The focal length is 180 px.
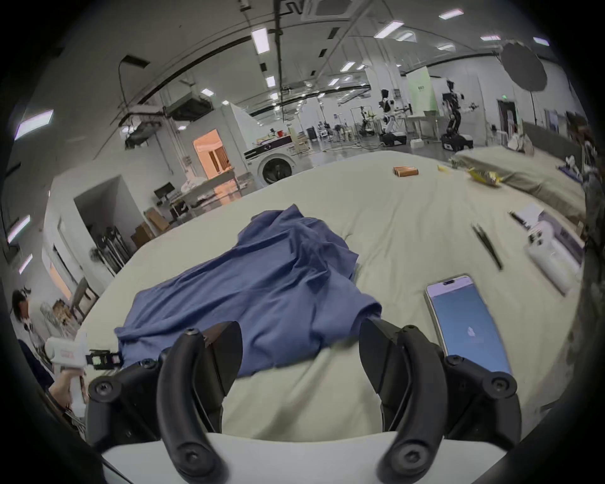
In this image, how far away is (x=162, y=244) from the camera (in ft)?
2.885

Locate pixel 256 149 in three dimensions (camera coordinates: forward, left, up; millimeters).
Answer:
(1844, 530, 1064)

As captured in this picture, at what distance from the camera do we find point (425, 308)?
0.582 feet

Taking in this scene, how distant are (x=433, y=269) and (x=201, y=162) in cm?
784.3

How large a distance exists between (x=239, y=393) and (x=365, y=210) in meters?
0.438

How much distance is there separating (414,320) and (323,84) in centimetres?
938.8

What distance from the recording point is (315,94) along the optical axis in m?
6.323

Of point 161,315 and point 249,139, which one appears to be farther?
point 249,139

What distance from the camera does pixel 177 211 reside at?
5.117 metres

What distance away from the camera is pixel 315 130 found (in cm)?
697.2

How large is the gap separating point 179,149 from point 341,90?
23.833 feet

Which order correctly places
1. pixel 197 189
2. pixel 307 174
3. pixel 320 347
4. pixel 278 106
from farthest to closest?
pixel 278 106
pixel 197 189
pixel 307 174
pixel 320 347

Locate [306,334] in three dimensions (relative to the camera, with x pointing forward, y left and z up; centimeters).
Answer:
(18.9, -0.4, -10.6)

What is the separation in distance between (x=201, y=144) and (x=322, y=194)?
766.0 centimetres

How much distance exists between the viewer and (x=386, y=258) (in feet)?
0.886

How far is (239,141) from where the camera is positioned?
19.137ft

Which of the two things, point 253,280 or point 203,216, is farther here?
point 203,216

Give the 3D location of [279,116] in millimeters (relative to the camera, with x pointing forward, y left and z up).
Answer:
(6653, 1010, 5607)

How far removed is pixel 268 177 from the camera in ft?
6.839

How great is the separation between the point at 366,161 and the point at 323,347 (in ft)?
2.901

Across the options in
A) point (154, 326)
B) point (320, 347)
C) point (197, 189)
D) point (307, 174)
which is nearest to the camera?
point (320, 347)

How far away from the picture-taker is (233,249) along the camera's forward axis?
0.417 meters

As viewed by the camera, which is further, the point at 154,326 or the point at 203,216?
the point at 203,216
